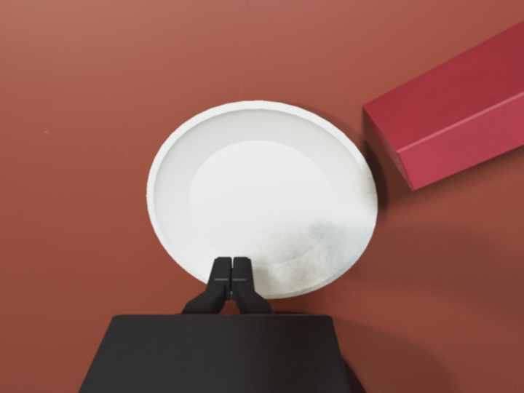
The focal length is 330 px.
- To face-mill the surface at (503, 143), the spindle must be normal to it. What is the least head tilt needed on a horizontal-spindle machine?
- 90°
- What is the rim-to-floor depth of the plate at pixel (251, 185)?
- 0.010 metres
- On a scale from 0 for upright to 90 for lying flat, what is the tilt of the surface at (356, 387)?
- 14°
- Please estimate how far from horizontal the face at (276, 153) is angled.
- 0°
